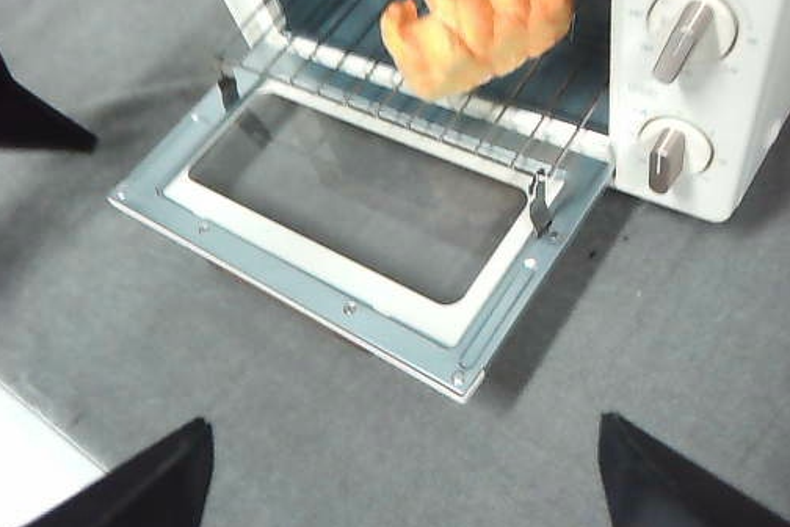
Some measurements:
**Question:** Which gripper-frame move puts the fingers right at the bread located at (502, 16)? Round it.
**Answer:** Right by 5 cm, up by 6 cm and forward by 29 cm.

